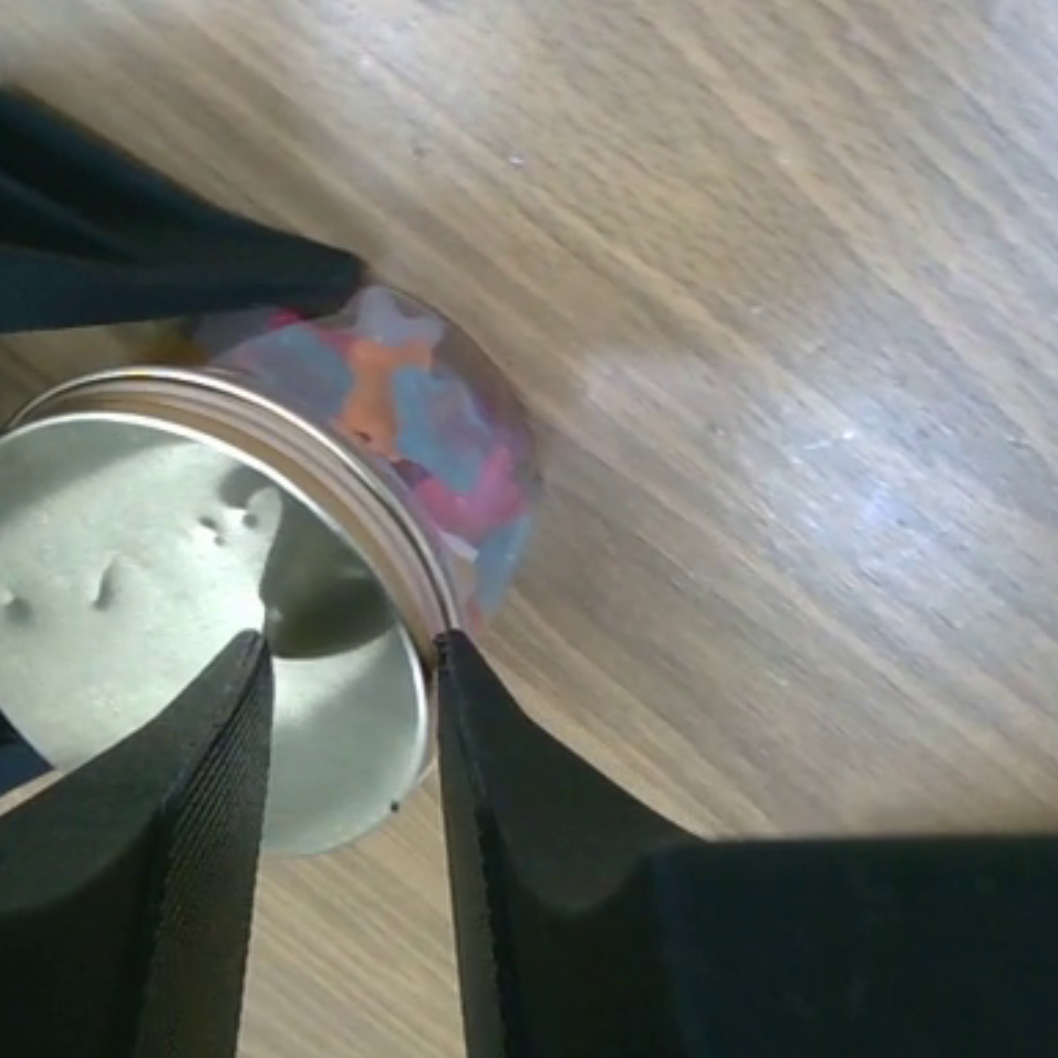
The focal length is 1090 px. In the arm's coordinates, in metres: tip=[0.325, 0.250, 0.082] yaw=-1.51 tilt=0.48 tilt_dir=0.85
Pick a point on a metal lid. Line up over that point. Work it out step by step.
Metal lid: at (114, 544)
Where the gripper would land: (350, 648)
Gap right in the picture ≈ -0.037 m
Gap up in the picture ≈ 0.009 m
Picture right, in the arm's axes = (cos(yaw), sin(yaw)) = (cos(-1.51), sin(-1.51)) = (0.061, -0.998)
Picture up, in the arm's axes = (-sin(yaw), cos(yaw)) = (0.998, 0.061)
Move = gap right × picture right + gap up × picture up = -0.037 × (0.061, -0.998) + 0.009 × (0.998, 0.061) = (0.007, 0.037) m
Target = tip + move = (0.325, 0.250) + (0.007, 0.037) = (0.332, 0.287) m
Distance to move = √(0.007² + 0.037²) = 0.038 m
Lined up to begin with (within 0.02 m)? 0.038 ≥ 0.02, so no
